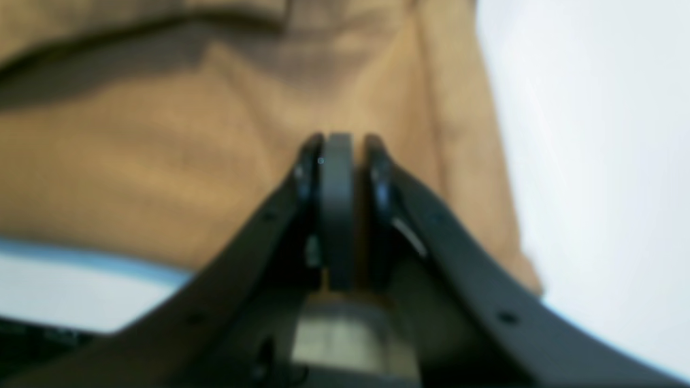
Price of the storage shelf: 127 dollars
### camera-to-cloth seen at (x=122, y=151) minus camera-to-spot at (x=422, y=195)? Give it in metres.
The depth of the cloth seen at (x=122, y=151) exceeds that of the spot at (x=422, y=195) by 0.045 m.

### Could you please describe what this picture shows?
A blurry close-up shows a dark gripper in front of a brown, creased, fabric-like item lying on a white surface.

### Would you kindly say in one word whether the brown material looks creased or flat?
Creased

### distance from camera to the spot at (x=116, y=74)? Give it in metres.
The spot at (x=116, y=74) is at a depth of 0.138 m.

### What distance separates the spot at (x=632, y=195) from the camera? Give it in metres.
The depth of the spot at (x=632, y=195) is 0.124 m.

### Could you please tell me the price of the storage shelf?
The storage shelf costs 127 dollars.

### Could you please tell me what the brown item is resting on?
The brown item is resting on a white surface.

